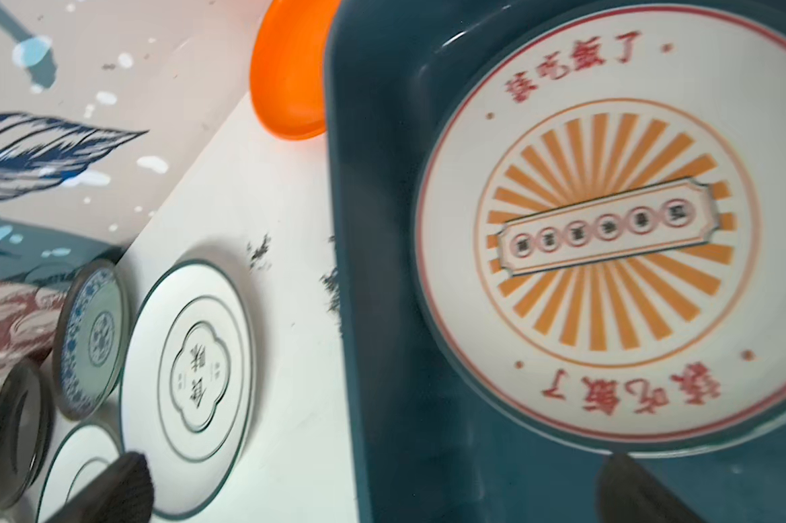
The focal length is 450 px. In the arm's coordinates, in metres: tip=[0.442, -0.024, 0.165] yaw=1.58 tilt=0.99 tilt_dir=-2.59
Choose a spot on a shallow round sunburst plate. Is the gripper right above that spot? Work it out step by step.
Shallow round sunburst plate: pixel (666, 217)
Going straight down, the gripper lands at: (546, 429)
Error right in the image ≈ 0.053 m
Error up in the image ≈ 0.074 m
Image right, in the arm's axes = (cos(yaw), sin(yaw)) = (cos(1.58), sin(1.58)) = (-0.009, 1.000)
Image up, in the arm's axes = (-sin(yaw), cos(yaw)) = (-1.000, -0.009)
Move = error right × image right + error up × image up = 0.053 × (-0.009, 1.000) + 0.074 × (-1.000, -0.009) = (-0.074, 0.052) m
Target = tip + move = (0.442, -0.024) + (-0.074, 0.052) = (0.368, 0.028) m
Distance to move = √((-0.074)² + 0.052²) = 0.090 m
Lined up (within 0.02 m)? 0.090 ≥ 0.02, so no
